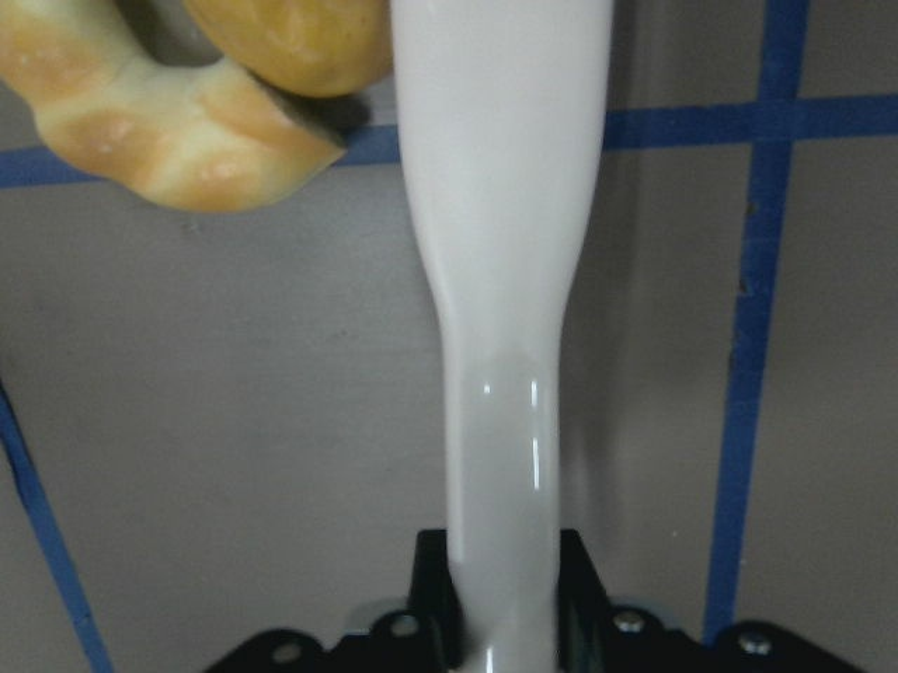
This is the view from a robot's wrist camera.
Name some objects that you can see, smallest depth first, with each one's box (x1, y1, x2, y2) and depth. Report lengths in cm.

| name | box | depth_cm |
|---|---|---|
| yellow fruit | [184, 0, 391, 97] | 13.9 |
| braided bread | [0, 0, 345, 212] | 15.6 |

